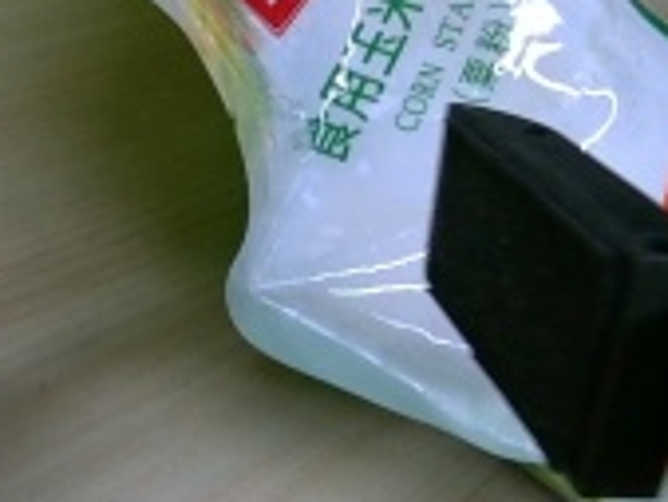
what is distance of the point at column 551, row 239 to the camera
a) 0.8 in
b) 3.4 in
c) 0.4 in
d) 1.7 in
b
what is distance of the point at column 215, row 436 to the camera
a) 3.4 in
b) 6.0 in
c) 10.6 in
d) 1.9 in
b
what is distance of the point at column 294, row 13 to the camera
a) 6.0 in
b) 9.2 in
a
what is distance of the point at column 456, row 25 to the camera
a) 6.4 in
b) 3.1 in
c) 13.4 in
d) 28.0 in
a
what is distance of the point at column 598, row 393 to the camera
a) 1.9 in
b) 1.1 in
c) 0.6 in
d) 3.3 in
d
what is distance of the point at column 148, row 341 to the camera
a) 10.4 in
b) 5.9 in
b
